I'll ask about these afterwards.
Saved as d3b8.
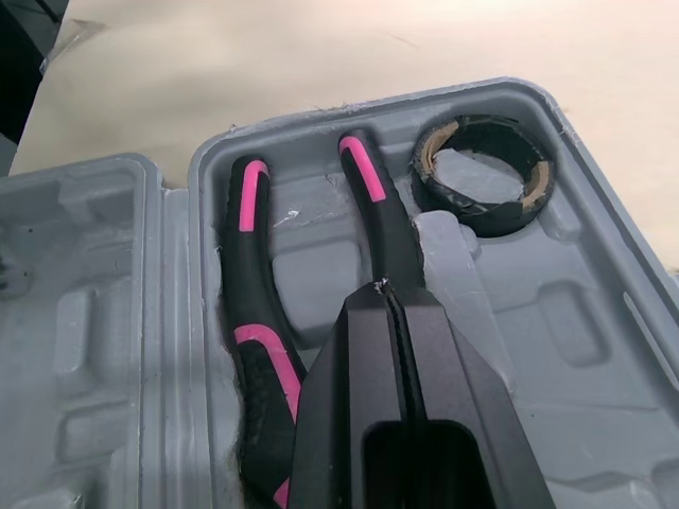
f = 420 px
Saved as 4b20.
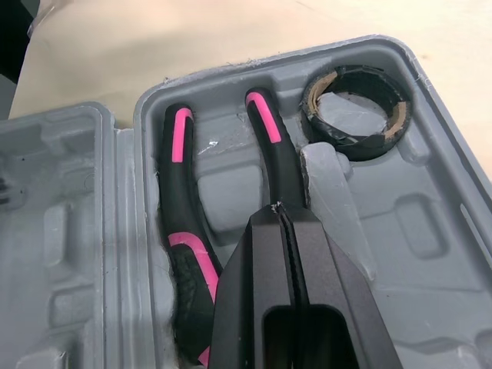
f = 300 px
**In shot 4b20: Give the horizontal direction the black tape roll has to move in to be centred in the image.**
left

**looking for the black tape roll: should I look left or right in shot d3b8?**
right

